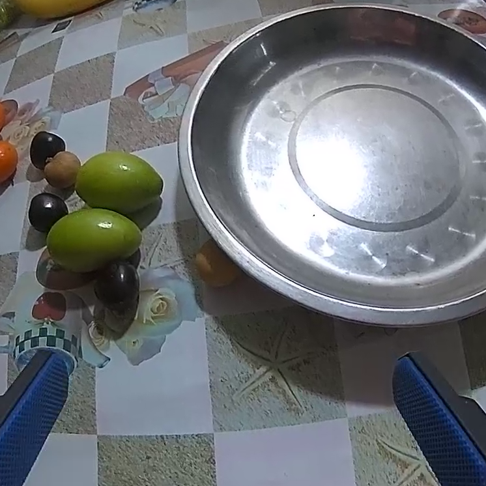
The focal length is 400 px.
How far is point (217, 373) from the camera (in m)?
0.197
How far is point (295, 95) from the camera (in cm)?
26.1
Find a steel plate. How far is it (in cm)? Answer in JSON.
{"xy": [373, 264], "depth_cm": 20.4}
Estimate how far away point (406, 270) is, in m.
0.198
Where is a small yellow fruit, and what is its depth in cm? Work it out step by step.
Location: (215, 265)
Endpoints: (198, 250), (230, 284)
Span in the image = √((230 - 198)² + (284 - 250)²) = 47 px
Actual span ≈ 2.4 cm
Depth = focal length · actual span / span in the image = 400 · 2.4 / 47 = 20.4 cm
